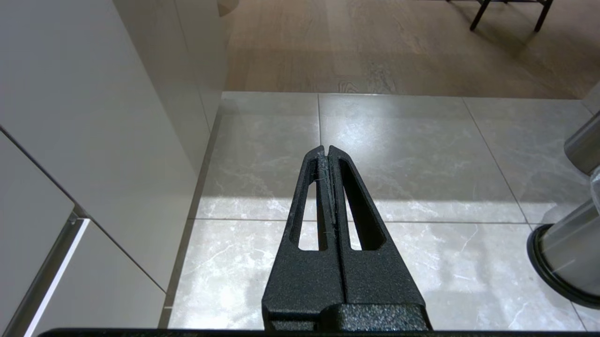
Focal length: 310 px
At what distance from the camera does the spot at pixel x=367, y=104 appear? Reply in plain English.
It's about 1.26 m away.
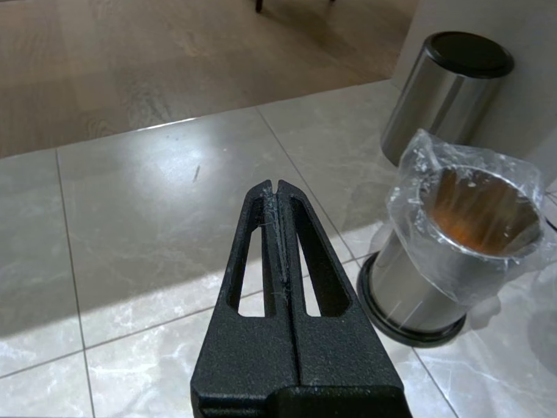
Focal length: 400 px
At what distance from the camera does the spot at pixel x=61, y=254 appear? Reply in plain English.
It's about 0.85 m away.
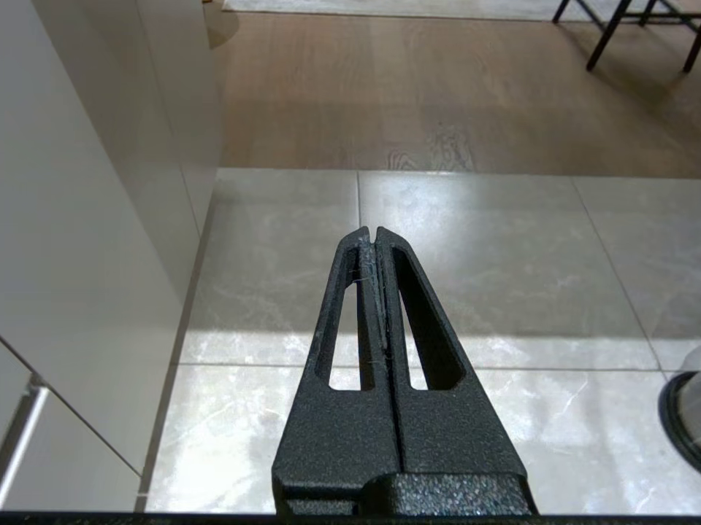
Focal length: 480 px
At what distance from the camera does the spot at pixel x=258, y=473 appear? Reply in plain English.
It's about 0.81 m away.
